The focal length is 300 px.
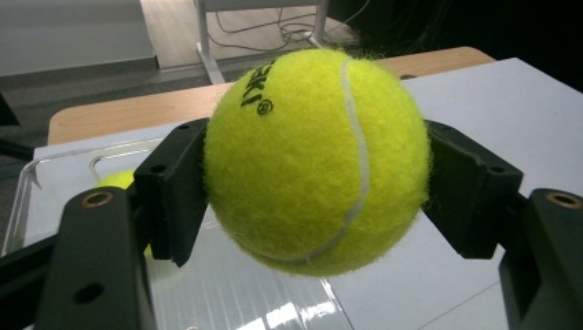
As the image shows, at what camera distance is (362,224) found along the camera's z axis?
78 millimetres

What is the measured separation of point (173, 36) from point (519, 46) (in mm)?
1888

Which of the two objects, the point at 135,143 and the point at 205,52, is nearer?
the point at 135,143

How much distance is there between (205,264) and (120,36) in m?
1.655

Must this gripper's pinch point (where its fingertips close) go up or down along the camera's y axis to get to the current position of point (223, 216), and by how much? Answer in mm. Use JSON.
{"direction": "down", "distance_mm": 20}

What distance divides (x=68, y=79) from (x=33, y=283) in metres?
1.860

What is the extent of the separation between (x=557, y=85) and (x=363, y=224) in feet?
2.210

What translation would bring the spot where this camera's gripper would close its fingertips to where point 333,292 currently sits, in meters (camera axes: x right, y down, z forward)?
(0.028, 0.104, 0.126)

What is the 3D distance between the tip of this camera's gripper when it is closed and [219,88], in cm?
38.6

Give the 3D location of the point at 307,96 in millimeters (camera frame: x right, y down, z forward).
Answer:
(4, -17, 76)

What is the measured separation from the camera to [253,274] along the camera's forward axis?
0.240 m

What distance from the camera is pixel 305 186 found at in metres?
0.075

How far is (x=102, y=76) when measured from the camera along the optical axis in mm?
1559

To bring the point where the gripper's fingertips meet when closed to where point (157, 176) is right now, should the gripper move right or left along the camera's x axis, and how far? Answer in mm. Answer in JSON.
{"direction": "left", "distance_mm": 38}

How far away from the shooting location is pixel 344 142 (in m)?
0.074

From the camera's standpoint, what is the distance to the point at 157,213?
78 millimetres

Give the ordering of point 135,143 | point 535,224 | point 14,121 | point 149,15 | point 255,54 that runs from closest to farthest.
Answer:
point 535,224 → point 135,143 → point 14,121 → point 255,54 → point 149,15

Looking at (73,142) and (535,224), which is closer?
(535,224)

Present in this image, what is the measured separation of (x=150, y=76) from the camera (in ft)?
5.288

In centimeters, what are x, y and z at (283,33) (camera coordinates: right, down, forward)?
(-5.4, -95.5, 216.1)

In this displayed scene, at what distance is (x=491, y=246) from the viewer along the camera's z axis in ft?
0.270

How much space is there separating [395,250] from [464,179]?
20.6cm

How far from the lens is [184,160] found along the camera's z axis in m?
0.084

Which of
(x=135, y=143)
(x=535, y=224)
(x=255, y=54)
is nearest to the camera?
(x=535, y=224)

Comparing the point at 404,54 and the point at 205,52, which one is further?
the point at 205,52

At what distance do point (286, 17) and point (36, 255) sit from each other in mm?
2564

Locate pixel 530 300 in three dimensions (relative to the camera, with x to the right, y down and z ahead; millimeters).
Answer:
(53, 30, 66)
